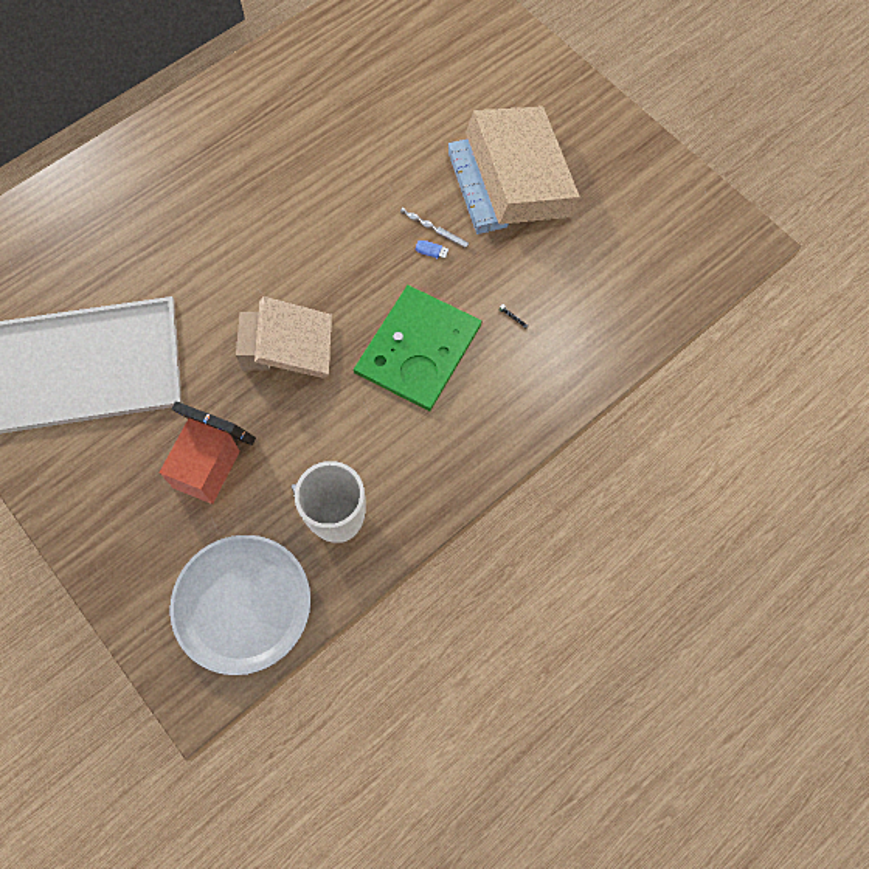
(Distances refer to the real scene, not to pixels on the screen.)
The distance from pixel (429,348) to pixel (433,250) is 14.5 centimeters.
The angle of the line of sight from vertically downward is 21 degrees.
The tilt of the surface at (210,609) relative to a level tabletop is 0 degrees.
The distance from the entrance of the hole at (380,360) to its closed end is 1.0 centimeters.
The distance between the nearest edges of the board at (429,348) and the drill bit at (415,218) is 8.9 centimeters.
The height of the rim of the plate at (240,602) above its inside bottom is 1.7 centimeters.
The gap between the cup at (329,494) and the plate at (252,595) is 3.5 centimeters.
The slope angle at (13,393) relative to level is 0 degrees.
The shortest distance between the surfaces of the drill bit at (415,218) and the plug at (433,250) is 1.5 centimeters.
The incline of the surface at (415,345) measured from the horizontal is 0 degrees.
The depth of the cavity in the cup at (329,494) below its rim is 9.7 centimeters.
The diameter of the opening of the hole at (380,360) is 1.5 centimeters.
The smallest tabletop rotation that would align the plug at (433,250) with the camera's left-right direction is 19 degrees.
